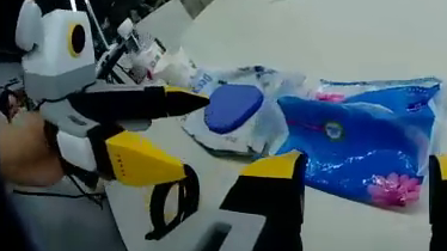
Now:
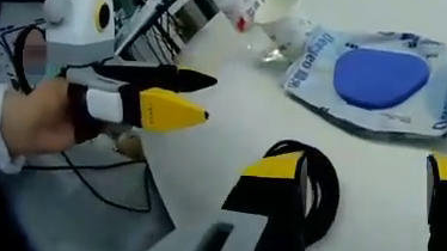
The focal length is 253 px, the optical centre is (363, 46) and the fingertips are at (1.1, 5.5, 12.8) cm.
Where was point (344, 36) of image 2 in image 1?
[218, 75]
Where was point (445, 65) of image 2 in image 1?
[274, 91]
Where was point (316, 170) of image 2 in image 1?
[191, 184]
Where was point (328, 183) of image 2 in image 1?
[194, 194]
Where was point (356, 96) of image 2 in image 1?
[213, 123]
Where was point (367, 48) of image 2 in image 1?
[230, 83]
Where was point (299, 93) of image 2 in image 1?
[185, 125]
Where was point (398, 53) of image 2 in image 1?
[245, 85]
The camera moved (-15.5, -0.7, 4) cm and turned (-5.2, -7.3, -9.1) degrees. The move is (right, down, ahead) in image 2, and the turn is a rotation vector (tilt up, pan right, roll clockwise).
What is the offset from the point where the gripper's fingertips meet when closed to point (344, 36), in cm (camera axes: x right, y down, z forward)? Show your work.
In image 1: (218, 75)
Lens distortion: too large to triangulate
Depth ≈ 33.1 cm
Right of the camera = (x − centre x) × depth / focal length = (344 − 363) × 33.1 / 253 = -2.5 cm
Down from the camera = (y − centre y) × depth / focal length = (36 − 46) × 33.1 / 253 = -1.3 cm
From the fingertips = (right, down, depth) − fingertips = (-2.5, -1.3, 33.1) − (1.1, 5.5, 12.8) = (-3.6, -6.8, 20.3) cm
Between the fingers? no
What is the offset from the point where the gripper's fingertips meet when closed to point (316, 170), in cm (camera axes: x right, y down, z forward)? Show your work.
In image 1: (191, 184)
Lens distortion: too large to triangulate
Depth ≈ 20.7 cm
Right of the camera ≈ -4.3 cm
Down from the camera ≈ 11.2 cm
From the fingertips = (right, down, depth) − fingertips = (-4.3, 11.2, 20.7) − (1.1, 5.5, 12.8) = (-5.4, 5.7, 7.9) cm
Between the fingers? no
